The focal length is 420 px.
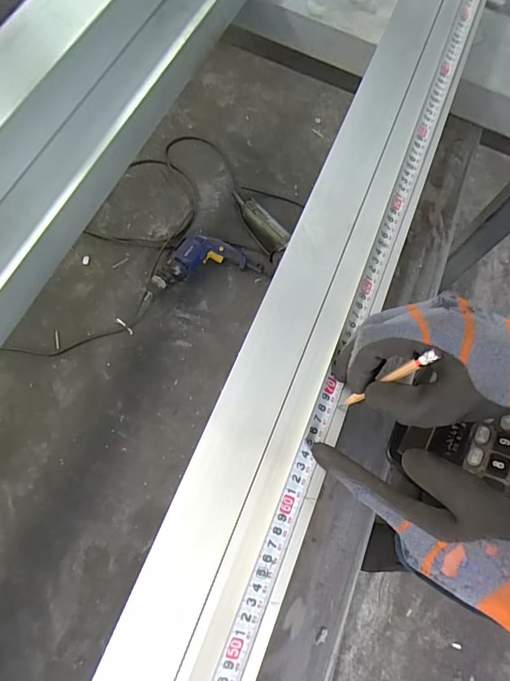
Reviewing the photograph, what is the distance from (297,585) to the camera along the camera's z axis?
0.392 metres

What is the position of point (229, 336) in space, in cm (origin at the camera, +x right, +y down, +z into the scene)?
(-6.5, -1.0, 108.0)

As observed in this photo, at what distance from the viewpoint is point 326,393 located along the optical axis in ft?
1.139

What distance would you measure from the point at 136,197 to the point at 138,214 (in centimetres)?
5.6

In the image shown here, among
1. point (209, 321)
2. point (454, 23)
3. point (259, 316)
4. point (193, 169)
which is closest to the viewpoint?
point (259, 316)

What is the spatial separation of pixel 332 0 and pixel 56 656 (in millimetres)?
1225

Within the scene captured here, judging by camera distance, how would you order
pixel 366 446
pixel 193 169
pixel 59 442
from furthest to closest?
pixel 193 169 → pixel 59 442 → pixel 366 446

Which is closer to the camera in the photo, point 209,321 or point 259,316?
point 259,316

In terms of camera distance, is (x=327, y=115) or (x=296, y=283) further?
(x=327, y=115)

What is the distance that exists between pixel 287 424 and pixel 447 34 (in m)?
0.484

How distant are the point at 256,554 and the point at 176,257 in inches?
33.84

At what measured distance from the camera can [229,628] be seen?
29.1cm

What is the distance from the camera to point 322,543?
40.5 centimetres

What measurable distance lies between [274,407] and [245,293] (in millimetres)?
803

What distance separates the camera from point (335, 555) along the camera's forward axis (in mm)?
403

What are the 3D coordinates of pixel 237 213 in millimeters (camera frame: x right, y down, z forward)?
(-50, -357, 1180)

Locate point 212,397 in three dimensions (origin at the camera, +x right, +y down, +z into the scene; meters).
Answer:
(-0.104, 0.141, 1.029)

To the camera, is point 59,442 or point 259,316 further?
point 59,442

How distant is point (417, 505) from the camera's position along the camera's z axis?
301 mm

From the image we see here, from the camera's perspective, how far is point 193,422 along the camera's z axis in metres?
1.005

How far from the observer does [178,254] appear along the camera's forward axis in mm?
1059

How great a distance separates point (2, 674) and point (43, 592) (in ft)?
0.484

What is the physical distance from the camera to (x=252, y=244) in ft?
3.802
